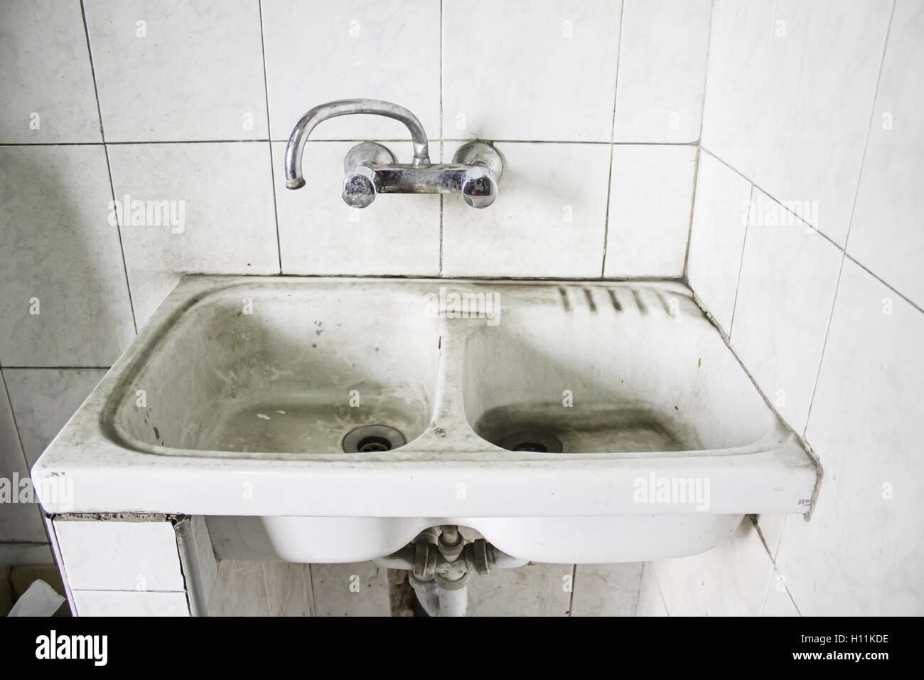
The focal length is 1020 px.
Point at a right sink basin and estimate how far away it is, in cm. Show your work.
Position in the image: (608, 378)
Edge pixels: (467, 366), (752, 386)
Span in the image = √((752 − 467)² + (386 − 366)²) = 286 px
True span ≈ 32.6 cm
Distance = focal length × true span ÷ span in the image = 1020 × 32.6 ÷ 286 = 116.3 cm
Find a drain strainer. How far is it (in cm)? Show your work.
Position in the image: (532, 442)
Edge pixels: (501, 439), (561, 444)
Span in the image = √((561 − 501)² + (444 − 439)²) = 60 px
True span ≈ 6.8 cm
Distance = focal length × true span ÷ span in the image = 1020 × 6.8 ÷ 60 = 115.6 cm
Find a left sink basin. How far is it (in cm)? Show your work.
Position in the image: (278, 374)
Edge pixels: (109, 399), (436, 349)
Span in the image = √((436 − 109)² + (399 − 349)²) = 331 px
True span ≈ 38.9 cm
Distance = focal length × true span ÷ span in the image = 1020 × 38.9 ÷ 331 = 119.9 cm
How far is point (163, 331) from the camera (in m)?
1.11
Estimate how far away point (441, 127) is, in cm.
114.4
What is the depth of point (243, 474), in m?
0.90
